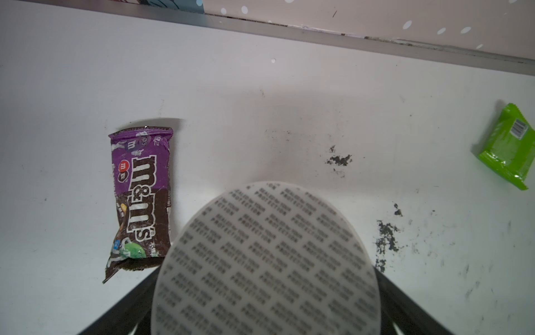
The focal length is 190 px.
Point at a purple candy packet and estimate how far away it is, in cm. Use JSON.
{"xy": [140, 145], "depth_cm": 18.0}
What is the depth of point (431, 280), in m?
0.192
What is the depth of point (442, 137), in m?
0.225
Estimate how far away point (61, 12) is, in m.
0.222
